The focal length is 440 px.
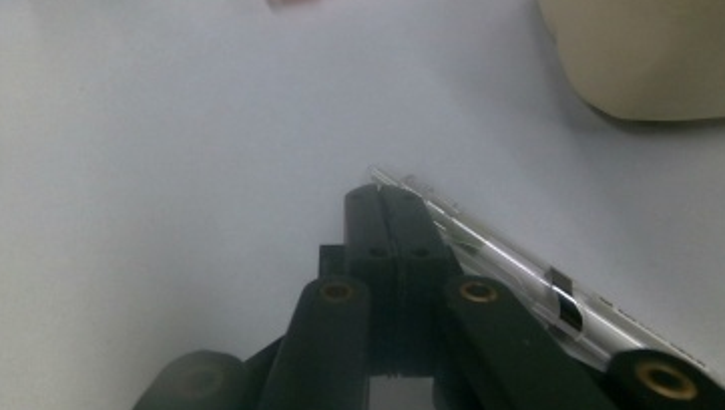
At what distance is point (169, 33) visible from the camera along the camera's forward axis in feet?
0.560

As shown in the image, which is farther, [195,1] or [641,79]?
[195,1]

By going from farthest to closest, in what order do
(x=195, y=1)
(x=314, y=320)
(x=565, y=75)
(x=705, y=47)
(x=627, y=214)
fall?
(x=195, y=1) → (x=565, y=75) → (x=627, y=214) → (x=705, y=47) → (x=314, y=320)

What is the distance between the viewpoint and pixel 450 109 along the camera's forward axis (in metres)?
0.141

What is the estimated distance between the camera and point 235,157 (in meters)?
0.141

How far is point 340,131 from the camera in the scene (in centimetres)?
14.2

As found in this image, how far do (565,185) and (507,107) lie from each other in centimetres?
3.1

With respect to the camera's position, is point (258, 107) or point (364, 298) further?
point (258, 107)

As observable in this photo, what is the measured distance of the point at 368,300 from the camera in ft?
0.225

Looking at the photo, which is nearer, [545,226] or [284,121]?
[545,226]

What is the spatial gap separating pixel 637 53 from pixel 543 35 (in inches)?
2.02

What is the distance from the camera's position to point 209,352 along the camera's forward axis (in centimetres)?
6.0

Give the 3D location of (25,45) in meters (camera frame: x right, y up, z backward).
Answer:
(-0.144, 0.068, -0.177)

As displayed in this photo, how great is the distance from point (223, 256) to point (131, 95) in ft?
0.259

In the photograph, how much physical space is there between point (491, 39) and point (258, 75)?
0.274ft

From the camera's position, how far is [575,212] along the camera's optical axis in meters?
0.123

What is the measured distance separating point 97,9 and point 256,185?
0.407 ft

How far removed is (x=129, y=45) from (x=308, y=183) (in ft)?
0.340

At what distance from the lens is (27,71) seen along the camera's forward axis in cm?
17.0

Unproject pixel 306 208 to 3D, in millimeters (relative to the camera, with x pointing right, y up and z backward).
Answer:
(-17, -1, -131)

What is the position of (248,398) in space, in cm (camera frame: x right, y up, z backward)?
(-1.5, -2.5, -5.5)

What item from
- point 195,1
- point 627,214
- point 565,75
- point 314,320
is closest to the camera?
point 314,320

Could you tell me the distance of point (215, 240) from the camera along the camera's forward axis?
0.129 m
